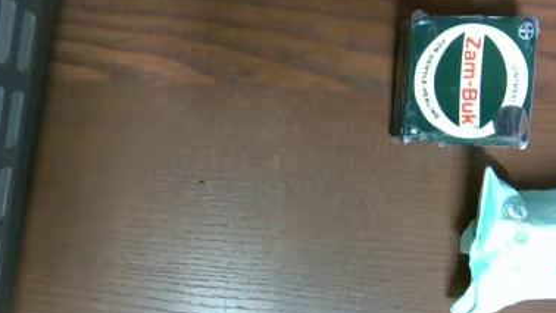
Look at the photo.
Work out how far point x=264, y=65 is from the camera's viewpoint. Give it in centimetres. Estimated at 26.8 centimetres.
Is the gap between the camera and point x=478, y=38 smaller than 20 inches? Yes
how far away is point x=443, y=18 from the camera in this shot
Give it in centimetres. Roughly 24.5 centimetres.
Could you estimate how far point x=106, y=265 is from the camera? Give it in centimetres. The camera is 26.7 centimetres from point x=106, y=265.
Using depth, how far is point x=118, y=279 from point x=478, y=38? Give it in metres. My estimate is 0.231 metres.
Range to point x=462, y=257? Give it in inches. Somewhere near 10.6 inches.
